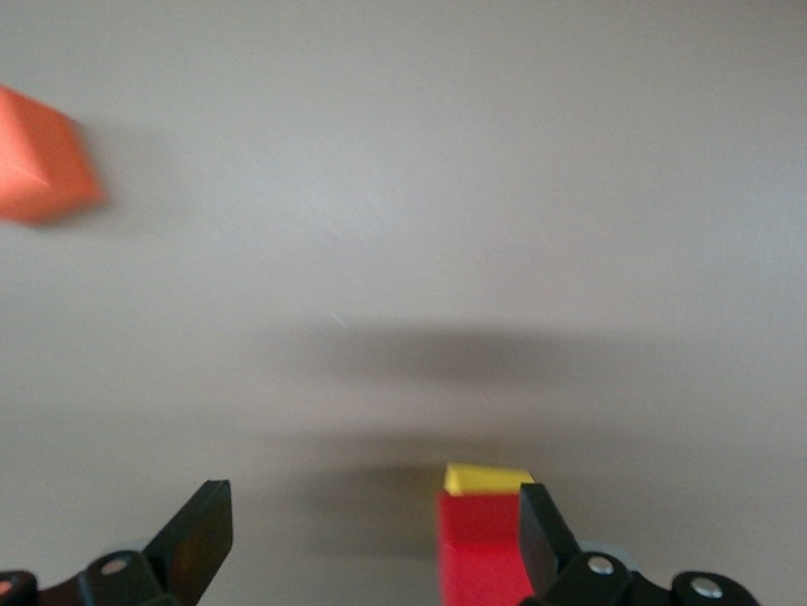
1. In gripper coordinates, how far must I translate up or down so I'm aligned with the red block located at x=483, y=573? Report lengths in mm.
The gripper's vertical error to the red block located at x=483, y=573, expressed in its own frame, is 56 millimetres down.
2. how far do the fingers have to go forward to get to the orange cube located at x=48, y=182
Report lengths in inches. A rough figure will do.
Still 3 inches.
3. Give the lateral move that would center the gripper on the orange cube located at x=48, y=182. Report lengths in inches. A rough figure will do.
I'd say 6 inches to the left.
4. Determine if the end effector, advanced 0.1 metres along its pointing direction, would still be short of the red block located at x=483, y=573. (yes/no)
no
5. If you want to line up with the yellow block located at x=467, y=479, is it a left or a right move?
Right, that's it.
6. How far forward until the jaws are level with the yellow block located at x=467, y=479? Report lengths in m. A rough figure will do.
Around 0.12 metres forward.
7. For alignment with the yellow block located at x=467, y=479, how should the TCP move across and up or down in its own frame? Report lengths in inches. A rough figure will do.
It's 2 inches to the right and 2 inches down.
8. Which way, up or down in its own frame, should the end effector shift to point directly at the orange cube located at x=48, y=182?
For pointing at the orange cube located at x=48, y=182, the required vertical shift in the gripper's frame is up.
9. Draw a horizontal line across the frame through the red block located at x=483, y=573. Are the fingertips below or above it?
The fingertips appear above the red block located at x=483, y=573 in the frame.
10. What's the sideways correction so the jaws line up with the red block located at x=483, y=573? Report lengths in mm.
About 43 millimetres to the right.
